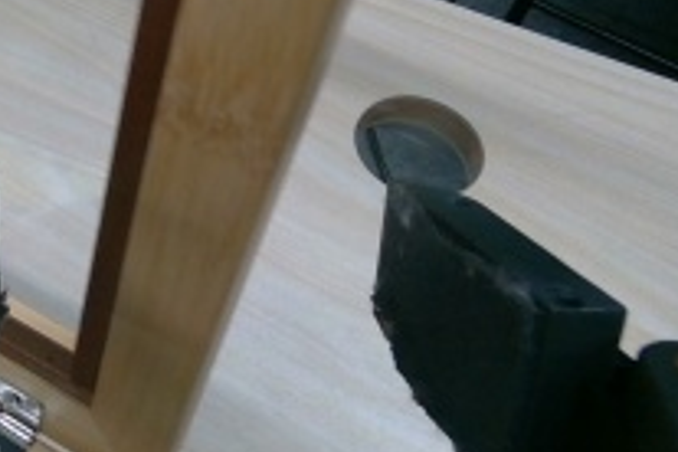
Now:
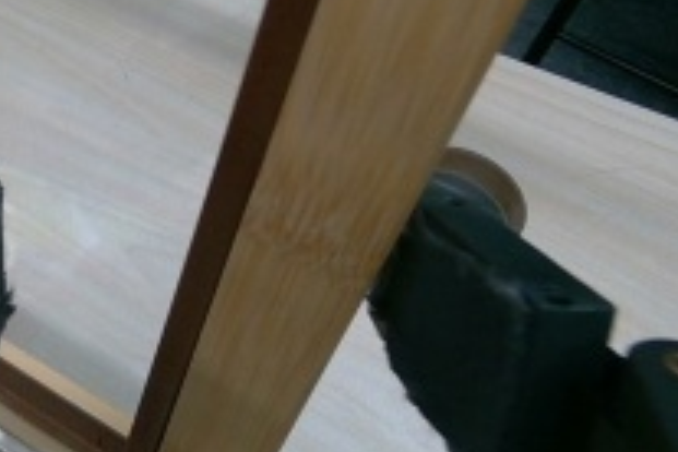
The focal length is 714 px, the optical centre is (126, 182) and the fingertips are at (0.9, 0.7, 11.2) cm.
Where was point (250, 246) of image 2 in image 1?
[166, 138]
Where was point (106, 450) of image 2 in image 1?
[55, 364]
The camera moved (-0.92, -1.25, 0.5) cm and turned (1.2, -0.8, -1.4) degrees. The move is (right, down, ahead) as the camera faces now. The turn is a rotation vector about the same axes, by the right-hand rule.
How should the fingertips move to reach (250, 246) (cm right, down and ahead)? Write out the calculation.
Same point in image 1: (166, 138)
Lens distortion: small
With the camera's turn undone = (166, 138) rotated by (-1.2, 0.8, 1.4) degrees = (177, 154)
Shift in y = 154 - 246 = -92 px
Pixels from centre = 154 - 182 = -28 px
Depth = (focal length × move down - pixels from centre × move ahead) / shift = (714 × (-1.25) - (-28) × 0.5) / (-92) = (-892.5 - (-14)) / (-92) = -878.5 / (-92) = 9.5 cm
Right of the camera = (x - centre x) × depth / focal length = (250 - 126) × 9.5 / 714 = 1.6 cm
Down from the camera = (y - centre y) × depth / focal length = (246 - 182) × 9.5 / 714 = 0.9 cm
From the fingertips = (right, down, depth) - fingertips = (1.6, 0.9, 9.5) - (0.9, 0.7, 11.2) = (0.7, 0.2, -1.7) cm
If I closed now, would that point be between the fingertips? yes
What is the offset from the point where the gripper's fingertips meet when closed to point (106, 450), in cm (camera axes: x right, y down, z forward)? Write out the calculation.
Same point in image 1: (55, 364)
Lens distortion: small
With the camera's turn undone = (55, 364) rotated by (-1.2, 0.8, 1.4) degrees = (60, 378)
Shift in y = 378 - 450 = -72 px
Pixels from centre = 378 - 182 = 196 px
Depth = (focal length × move down - pixels from centre × move ahead) / shift = (714 × (-1.25) - 196 × 0.5) / (-72) = (-892.5 - 98) / (-72) = -990.5 / (-72) = 13.8 cm
Right of the camera = (x - centre x) × depth / focal length = (106 - 126) × 13.8 / 714 = -0.4 cm
Down from the camera = (y - centre y) × depth / focal length = (450 - 182) × 13.8 / 714 = 5.2 cm
From the fingertips = (right, down, depth) - fingertips = (-0.4, 5.2, 13.8) - (0.9, 0.7, 11.2) = (-1.3, 4.5, 2.6) cm
If I closed now, would that point be between the fingertips? no
